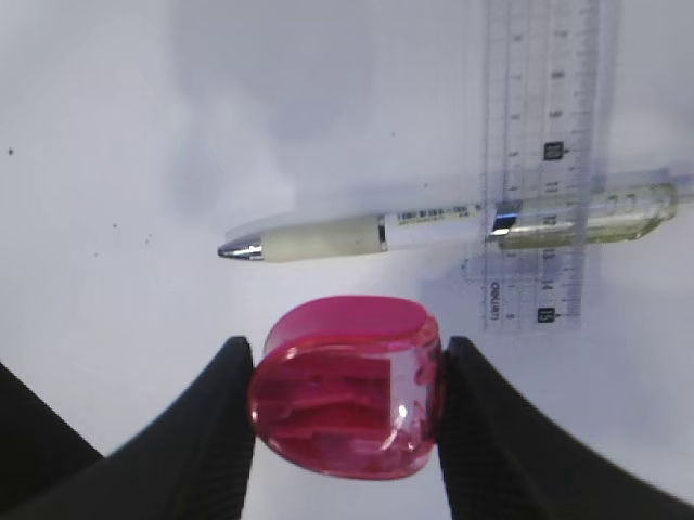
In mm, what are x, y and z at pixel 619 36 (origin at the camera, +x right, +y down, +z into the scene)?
(75, -56, 149)

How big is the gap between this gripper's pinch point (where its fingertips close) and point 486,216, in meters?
0.067

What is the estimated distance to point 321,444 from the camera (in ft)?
0.363

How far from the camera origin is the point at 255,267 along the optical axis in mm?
184

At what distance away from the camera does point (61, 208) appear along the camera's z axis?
18.5cm

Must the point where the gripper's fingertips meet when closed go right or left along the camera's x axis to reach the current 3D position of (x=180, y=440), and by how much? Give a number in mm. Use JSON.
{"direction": "left", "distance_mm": 23}

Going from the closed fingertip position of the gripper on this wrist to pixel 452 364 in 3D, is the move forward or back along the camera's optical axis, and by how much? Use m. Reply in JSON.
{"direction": "back", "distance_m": 0.020}

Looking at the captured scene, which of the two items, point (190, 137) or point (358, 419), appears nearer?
point (358, 419)

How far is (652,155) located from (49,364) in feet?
0.726

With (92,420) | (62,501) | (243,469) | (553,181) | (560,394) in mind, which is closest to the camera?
(62,501)

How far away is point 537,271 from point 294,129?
8.7 cm

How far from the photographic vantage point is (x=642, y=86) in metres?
0.153

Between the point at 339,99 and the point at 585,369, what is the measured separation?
0.122m

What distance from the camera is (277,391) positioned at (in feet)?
0.350

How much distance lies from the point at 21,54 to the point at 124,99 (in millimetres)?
35

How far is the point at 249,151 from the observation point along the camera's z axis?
0.172m

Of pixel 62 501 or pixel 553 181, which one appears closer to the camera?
pixel 62 501

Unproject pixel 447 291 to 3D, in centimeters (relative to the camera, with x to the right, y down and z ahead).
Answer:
(3.3, 1.8, 17.9)

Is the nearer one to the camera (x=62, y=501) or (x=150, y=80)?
(x=62, y=501)

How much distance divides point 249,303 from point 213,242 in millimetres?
25

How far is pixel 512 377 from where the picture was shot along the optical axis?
185 millimetres

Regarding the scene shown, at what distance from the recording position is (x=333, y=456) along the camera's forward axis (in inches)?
4.37

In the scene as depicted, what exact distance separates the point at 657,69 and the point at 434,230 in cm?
7.6

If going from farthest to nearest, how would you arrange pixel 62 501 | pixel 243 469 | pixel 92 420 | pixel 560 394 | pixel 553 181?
pixel 92 420
pixel 560 394
pixel 553 181
pixel 243 469
pixel 62 501

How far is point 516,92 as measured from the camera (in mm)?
155

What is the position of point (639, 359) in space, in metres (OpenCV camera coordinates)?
(0.096, 0.040, 0.178)

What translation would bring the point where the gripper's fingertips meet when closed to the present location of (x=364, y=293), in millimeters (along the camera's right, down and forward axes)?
(7, -7, 61)
